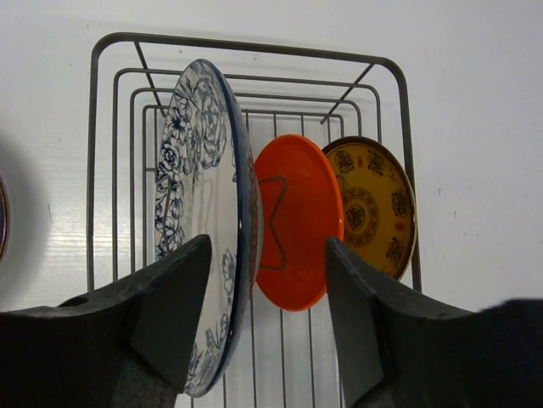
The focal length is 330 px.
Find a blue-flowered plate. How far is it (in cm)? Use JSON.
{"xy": [206, 184], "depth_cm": 21.5}
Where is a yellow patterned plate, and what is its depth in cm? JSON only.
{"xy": [374, 183], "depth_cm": 29.1}
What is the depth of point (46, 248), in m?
0.308
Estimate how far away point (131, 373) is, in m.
0.073
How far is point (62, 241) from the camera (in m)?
0.311
